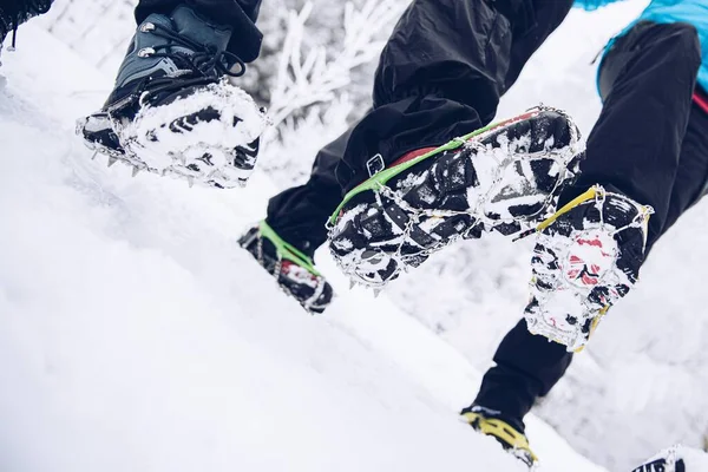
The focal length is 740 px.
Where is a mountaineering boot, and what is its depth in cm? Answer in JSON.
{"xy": [454, 195], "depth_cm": 77.8}
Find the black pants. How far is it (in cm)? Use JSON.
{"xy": [630, 164], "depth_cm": 91.7}
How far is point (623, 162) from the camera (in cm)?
92.0
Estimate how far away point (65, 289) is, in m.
0.646
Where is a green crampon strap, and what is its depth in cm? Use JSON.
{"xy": [408, 164], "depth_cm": 79.2}
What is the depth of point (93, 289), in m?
0.661
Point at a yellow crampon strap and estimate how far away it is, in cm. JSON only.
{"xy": [562, 211], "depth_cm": 88.6}
